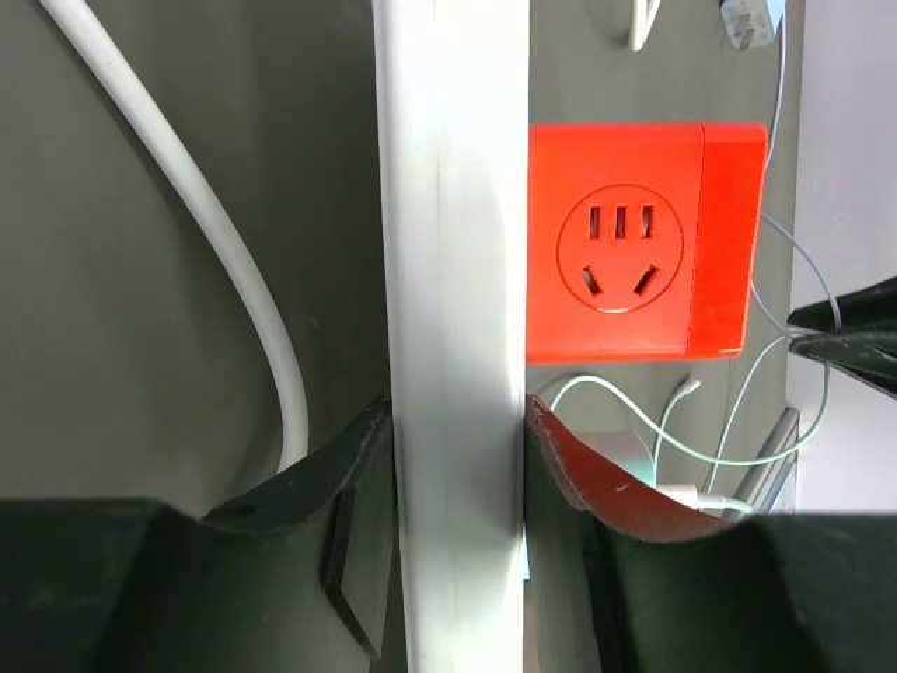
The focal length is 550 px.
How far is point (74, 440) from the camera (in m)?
0.12
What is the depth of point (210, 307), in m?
0.14
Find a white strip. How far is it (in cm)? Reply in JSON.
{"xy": [453, 56], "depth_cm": 10.1}
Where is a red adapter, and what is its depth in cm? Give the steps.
Position in the image: (646, 209)
Opposite edges: (646, 125), (646, 358)
Apparent size = 358 - 125 = 233 px
Real size ≈ 5.6 cm
Distance = focal length · real size / apparent size = 550 · 5.6 / 233 = 13.2 cm
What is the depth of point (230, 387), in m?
0.15
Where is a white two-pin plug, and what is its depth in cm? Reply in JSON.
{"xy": [751, 21], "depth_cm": 34.3}
